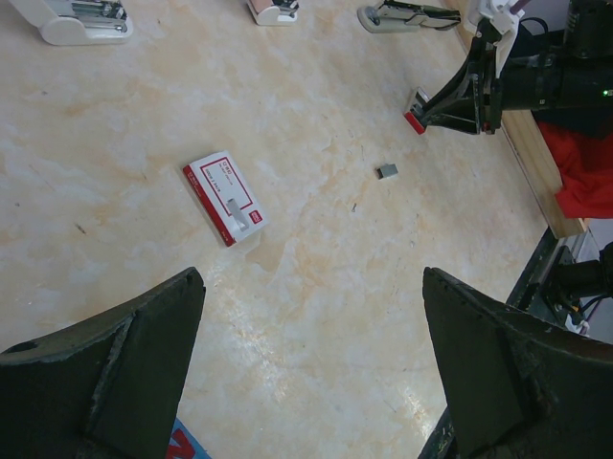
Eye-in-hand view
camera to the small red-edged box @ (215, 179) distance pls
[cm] Close to 28.6 cm.
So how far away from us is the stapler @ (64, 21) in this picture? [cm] I'd estimate 23.7 cm.
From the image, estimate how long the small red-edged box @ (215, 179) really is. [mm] Somewhere around 68 mm.
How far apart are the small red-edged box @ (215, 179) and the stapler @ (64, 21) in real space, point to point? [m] Around 0.137 m.
